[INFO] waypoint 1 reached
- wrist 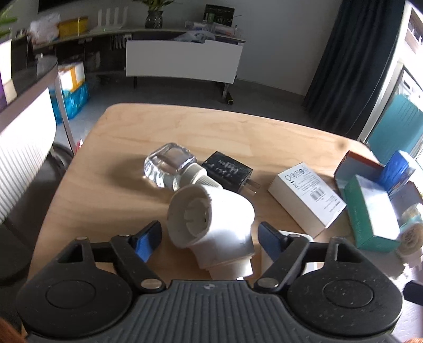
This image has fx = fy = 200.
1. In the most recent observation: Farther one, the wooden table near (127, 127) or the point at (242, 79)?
point at (242, 79)
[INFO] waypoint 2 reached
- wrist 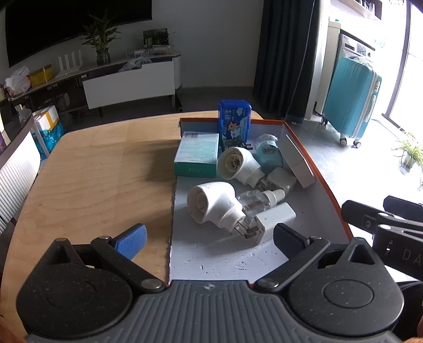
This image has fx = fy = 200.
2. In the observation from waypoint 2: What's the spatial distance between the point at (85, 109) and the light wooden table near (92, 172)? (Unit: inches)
57.1
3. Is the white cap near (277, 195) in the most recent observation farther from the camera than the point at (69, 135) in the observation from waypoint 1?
No.
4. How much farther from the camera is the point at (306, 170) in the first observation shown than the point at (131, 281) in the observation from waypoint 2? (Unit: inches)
5.9
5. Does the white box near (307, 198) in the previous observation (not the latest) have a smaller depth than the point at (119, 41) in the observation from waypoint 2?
Yes.
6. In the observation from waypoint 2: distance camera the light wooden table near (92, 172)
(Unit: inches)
13.0
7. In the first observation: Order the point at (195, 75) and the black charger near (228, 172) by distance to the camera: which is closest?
black charger near (228, 172)
